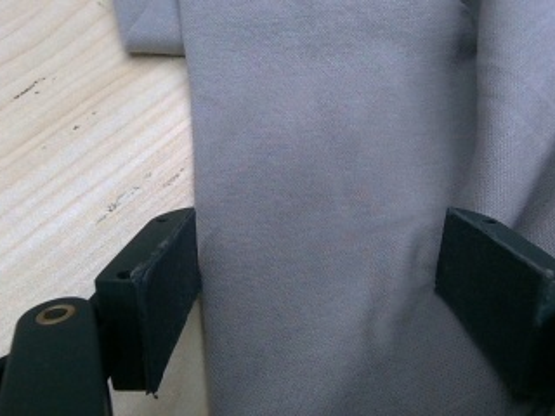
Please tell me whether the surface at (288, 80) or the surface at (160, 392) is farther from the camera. The surface at (288, 80).
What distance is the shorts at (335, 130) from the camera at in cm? Approx. 10.7 centimeters.
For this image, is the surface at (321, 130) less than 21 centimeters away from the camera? Yep.
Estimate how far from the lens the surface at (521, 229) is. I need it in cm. Approx. 9.0 centimeters.
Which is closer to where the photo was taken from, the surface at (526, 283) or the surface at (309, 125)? The surface at (526, 283).
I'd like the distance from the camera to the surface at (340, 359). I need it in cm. Approx. 8.2 centimeters.
